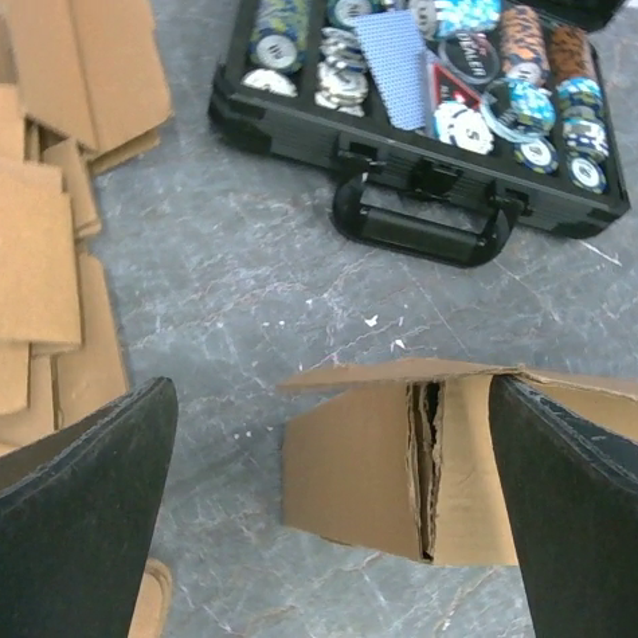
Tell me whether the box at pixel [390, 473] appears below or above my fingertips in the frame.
below
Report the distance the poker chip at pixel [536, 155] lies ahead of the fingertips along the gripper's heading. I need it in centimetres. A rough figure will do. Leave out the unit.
30
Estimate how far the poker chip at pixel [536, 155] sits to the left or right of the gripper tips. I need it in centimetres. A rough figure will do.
16 right
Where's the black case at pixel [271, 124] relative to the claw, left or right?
left
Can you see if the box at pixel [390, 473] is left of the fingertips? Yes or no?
no
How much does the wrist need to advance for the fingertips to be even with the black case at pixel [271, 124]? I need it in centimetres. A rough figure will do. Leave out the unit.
27
